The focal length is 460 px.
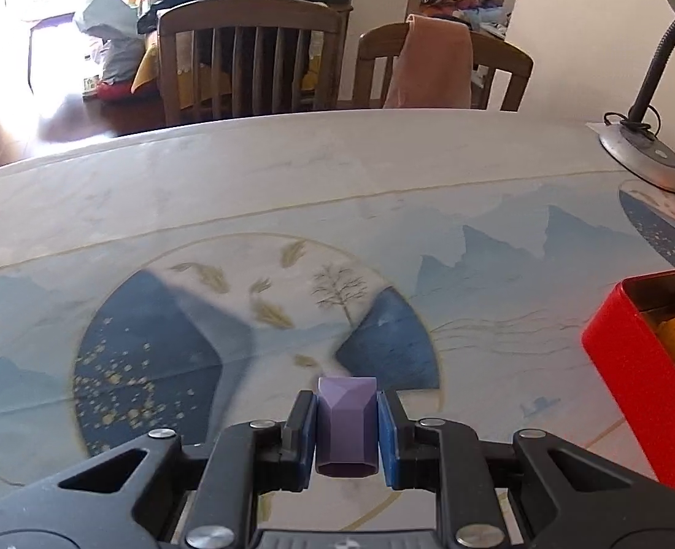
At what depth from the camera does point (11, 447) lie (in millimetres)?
212

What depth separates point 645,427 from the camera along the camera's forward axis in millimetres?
257

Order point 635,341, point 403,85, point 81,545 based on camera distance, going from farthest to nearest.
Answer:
1. point 403,85
2. point 635,341
3. point 81,545

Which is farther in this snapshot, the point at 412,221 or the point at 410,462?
the point at 412,221

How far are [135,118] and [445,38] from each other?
1742mm

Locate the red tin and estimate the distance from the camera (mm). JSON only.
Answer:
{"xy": [652, 399], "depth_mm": 253}

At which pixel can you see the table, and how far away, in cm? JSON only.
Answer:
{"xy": [45, 201], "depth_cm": 37.5}

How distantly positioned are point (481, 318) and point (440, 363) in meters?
0.059

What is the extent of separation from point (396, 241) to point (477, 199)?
4.84 inches

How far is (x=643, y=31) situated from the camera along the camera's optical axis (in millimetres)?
700

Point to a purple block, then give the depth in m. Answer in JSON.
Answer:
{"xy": [347, 427], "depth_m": 0.120}

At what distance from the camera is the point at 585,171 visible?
55.2cm

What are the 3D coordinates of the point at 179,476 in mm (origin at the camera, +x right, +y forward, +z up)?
(-33, 86, -42)

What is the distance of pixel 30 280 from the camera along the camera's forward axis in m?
0.306

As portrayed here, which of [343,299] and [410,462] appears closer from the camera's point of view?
[410,462]

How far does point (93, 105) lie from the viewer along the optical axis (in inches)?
86.63

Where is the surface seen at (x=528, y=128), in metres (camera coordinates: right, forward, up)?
(0.282, 0.621, 0.221)

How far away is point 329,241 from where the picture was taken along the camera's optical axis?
0.376 metres

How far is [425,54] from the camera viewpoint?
90.9cm

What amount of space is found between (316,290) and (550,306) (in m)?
0.194
